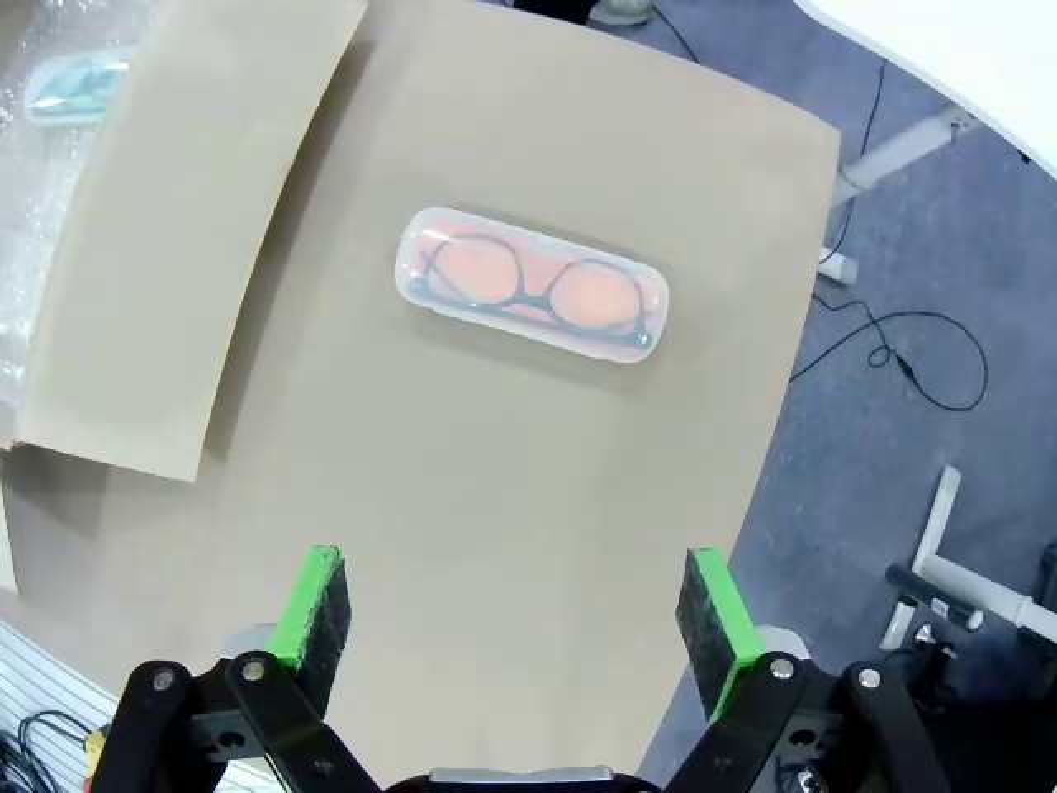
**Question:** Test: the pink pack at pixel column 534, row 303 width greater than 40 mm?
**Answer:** yes

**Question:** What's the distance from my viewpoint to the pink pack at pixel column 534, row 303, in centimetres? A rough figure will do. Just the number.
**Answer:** 35

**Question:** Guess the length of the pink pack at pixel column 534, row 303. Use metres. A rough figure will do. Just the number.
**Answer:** 0.17

